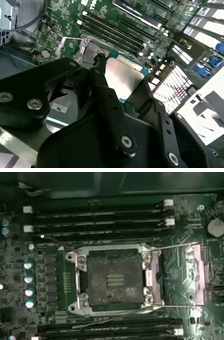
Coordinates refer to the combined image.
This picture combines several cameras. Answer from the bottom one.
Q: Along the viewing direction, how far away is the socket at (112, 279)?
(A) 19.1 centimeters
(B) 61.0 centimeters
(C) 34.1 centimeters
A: (C) 34.1 centimeters
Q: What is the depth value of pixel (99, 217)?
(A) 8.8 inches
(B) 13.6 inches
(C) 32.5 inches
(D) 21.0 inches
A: (B) 13.6 inches
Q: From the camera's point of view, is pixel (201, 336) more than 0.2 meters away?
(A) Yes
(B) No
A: (A) Yes
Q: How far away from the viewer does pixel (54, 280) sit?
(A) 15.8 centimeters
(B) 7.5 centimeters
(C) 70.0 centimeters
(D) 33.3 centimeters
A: (D) 33.3 centimeters
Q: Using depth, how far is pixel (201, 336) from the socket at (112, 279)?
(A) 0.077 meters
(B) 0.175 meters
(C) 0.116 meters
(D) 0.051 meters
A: (C) 0.116 meters
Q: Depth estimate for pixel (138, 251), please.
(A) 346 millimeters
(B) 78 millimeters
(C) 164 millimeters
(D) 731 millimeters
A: (A) 346 millimeters
